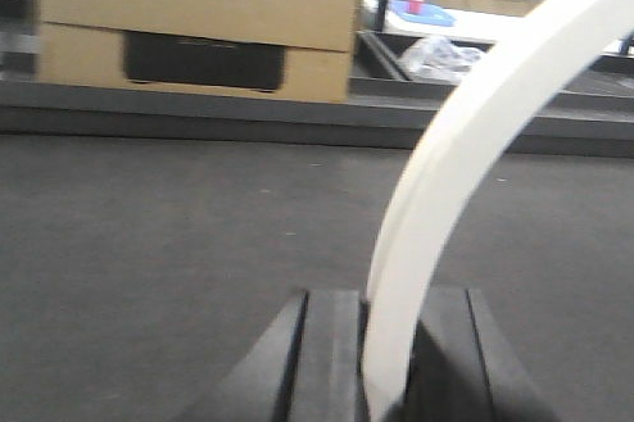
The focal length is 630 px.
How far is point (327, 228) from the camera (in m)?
0.807
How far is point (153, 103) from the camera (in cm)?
93.6
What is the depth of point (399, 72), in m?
1.653
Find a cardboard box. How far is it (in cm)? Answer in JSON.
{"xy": [136, 14], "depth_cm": 90.9}
